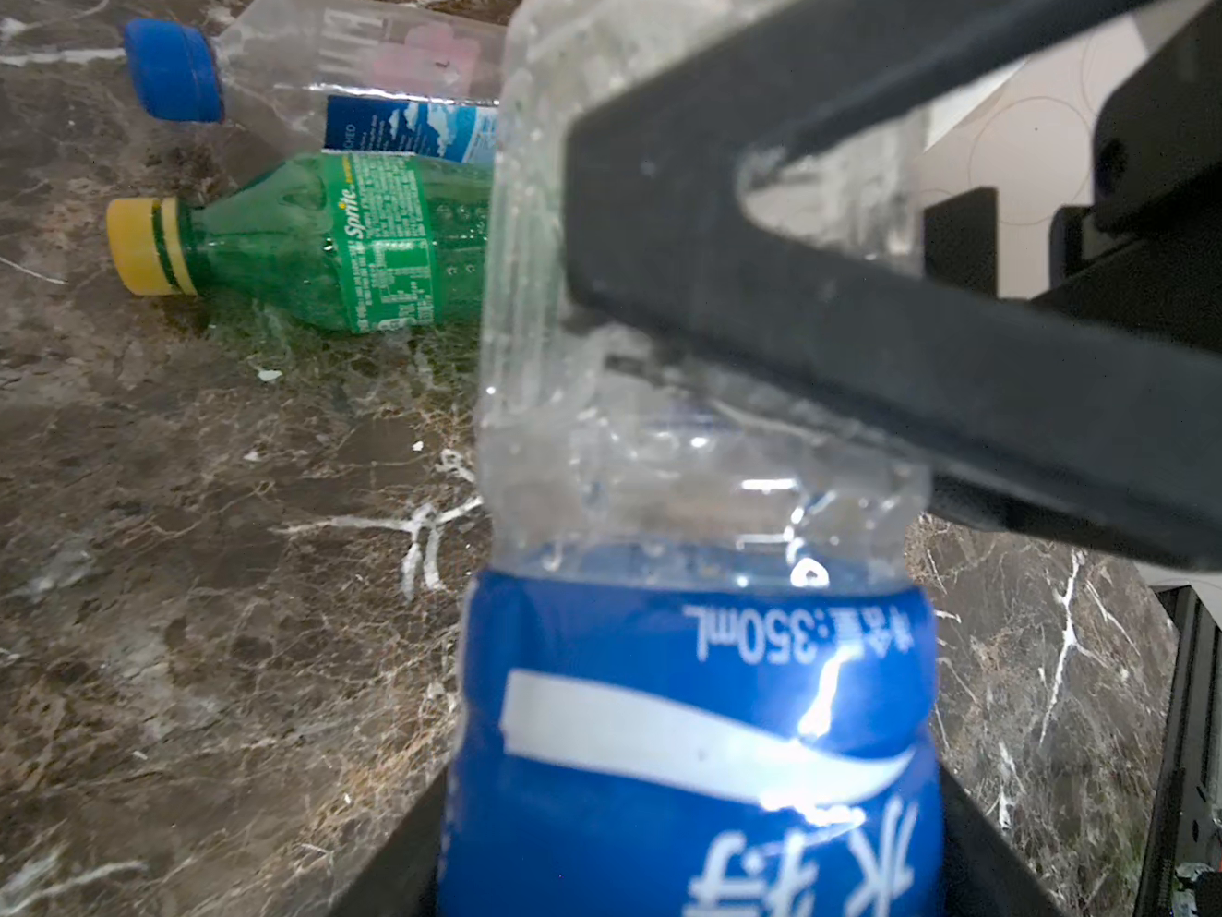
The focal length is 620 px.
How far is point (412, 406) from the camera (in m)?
0.256
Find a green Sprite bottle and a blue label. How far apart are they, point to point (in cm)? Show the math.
Green Sprite bottle: at (344, 238), depth ≈ 21.3 cm
Blue label: at (695, 824), depth ≈ 5.3 cm
Gap in the image plane ≈ 15.1 cm
Depth gap = 21.3 − 5.3 = 16.0 cm
Distance = √(gap in the image plane² + depth gap²) = √(15.1² + 16.0²) = 22.0 cm
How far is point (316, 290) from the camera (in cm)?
21.8
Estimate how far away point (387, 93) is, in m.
0.254
